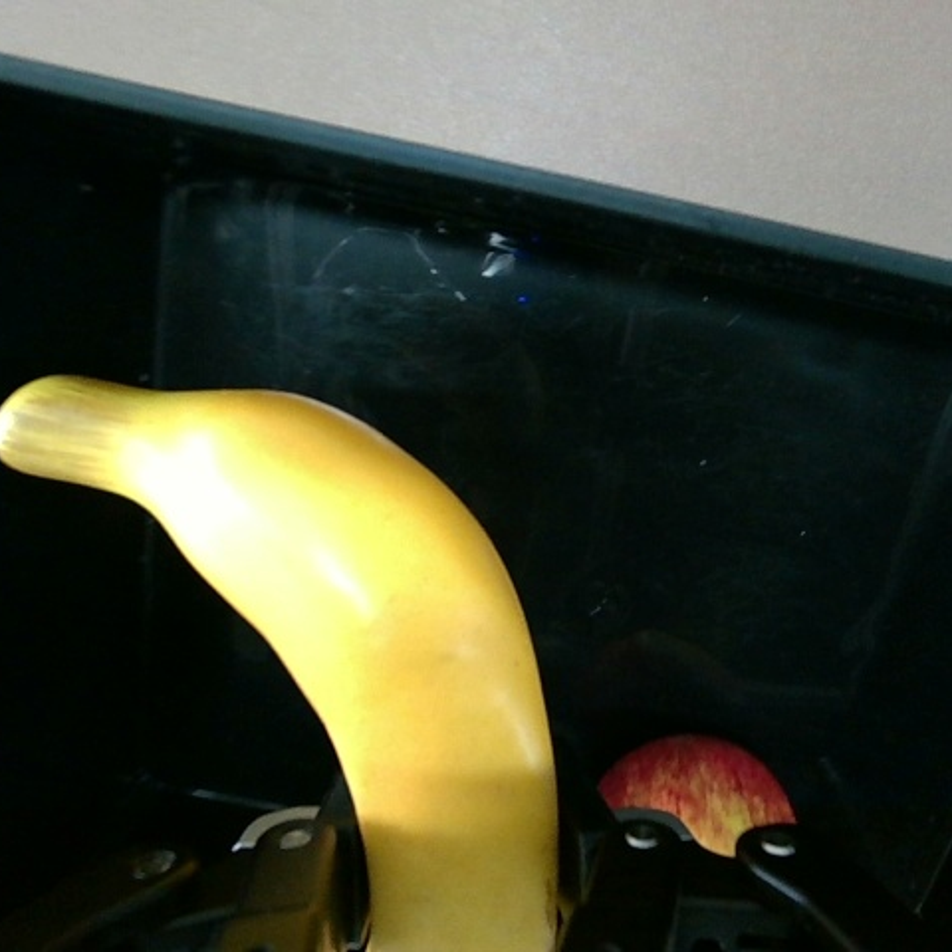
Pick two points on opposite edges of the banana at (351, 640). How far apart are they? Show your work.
True size ≈ 10.4 cm
Endpoints: (165, 393), (553, 907)
Size in pixels = √((553 − 165)² + (907 − 393)²) = 644 px
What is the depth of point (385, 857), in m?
0.12
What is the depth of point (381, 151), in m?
0.12
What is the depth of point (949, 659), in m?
0.26
